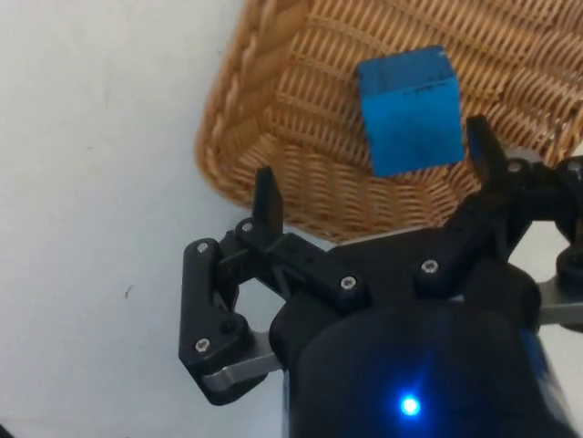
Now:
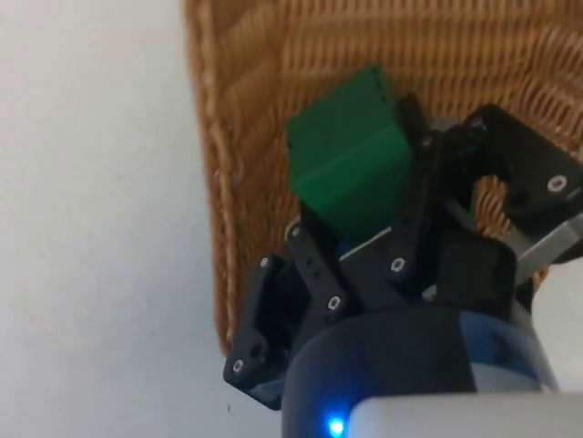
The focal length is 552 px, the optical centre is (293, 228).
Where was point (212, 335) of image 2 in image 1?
[158, 177]
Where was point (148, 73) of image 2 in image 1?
out of view
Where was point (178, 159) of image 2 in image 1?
out of view
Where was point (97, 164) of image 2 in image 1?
out of view
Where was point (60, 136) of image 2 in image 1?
out of view
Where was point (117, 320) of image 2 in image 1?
[56, 112]
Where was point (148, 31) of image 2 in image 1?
out of view
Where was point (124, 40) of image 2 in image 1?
out of view
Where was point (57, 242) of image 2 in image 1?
out of view
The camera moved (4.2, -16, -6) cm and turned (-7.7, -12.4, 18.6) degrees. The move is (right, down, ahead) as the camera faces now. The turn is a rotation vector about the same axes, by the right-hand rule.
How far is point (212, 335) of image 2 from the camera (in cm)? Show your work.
Same point in image 1: (158, 177)
Lens distortion: small
Corrected for the turn = (158, 177) rotated by (7.7, 12.4, -18.6) degrees = (256, 131)
Parallax in y = 131 - 335 = -204 px
Pixels from centre = 131 - 228 = -97 px
Depth = (focal length * move down - pixels from centre * move ahead) / parallax = (552 * (-16) - (-97) * (-6)) / (-204) = (-8832 - 582) / (-204) = -9414 / (-204) = 46.1 cm
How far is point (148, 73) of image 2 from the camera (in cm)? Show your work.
Same point in image 1: out of view, so can't triangulate
Depth ≈ 29.9 cm
